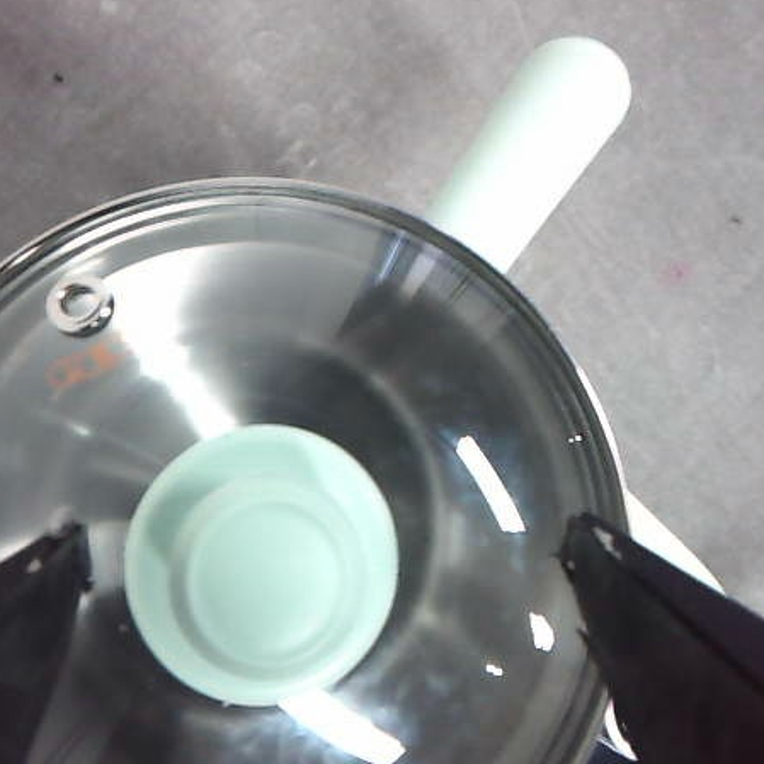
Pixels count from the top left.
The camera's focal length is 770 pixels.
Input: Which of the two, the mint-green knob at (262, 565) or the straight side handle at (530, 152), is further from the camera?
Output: The straight side handle, by depth.
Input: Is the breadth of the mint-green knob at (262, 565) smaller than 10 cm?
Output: Yes
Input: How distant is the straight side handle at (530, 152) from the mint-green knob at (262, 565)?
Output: It's about 13.6 cm.
